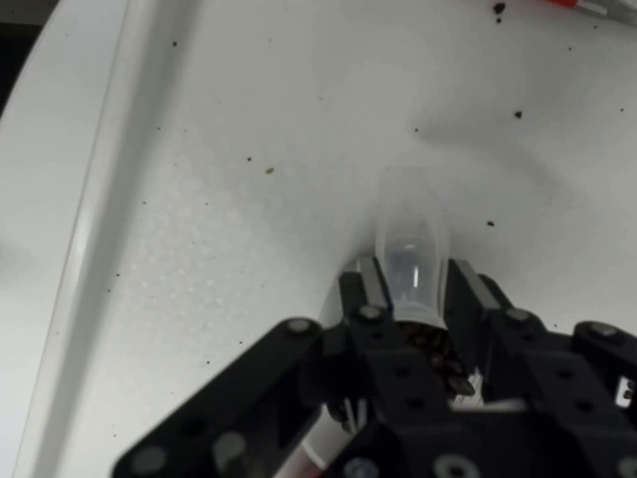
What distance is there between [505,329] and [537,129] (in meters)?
0.142

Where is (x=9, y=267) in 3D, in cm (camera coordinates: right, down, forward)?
(-17.9, 1.7, 28.4)

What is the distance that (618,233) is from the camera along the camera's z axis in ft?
0.801

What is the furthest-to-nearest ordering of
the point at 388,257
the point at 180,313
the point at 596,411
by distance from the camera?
1. the point at 180,313
2. the point at 388,257
3. the point at 596,411

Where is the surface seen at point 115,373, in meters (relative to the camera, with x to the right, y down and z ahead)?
(-0.125, 0.083, 0.300)

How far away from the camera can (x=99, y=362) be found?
0.298 metres

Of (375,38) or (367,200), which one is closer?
(375,38)

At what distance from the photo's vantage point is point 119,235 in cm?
26.4

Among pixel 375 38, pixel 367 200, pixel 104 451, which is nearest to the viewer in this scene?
pixel 375 38

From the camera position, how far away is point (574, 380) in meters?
0.097

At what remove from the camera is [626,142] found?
22.9cm

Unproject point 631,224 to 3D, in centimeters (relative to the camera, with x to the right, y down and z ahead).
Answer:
(15.6, -0.7, 24.2)

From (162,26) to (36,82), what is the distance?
7.9cm

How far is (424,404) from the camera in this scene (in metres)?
0.090

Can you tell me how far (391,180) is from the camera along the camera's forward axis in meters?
0.244

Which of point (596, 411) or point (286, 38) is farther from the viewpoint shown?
point (286, 38)

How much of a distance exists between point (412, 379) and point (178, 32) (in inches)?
7.77

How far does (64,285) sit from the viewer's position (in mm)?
254

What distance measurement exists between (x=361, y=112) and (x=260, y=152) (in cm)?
5.4

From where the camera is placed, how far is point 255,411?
0.312ft

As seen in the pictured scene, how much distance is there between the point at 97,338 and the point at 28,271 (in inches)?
2.16

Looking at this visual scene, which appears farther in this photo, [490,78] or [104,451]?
[104,451]

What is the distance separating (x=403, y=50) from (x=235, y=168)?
0.099m
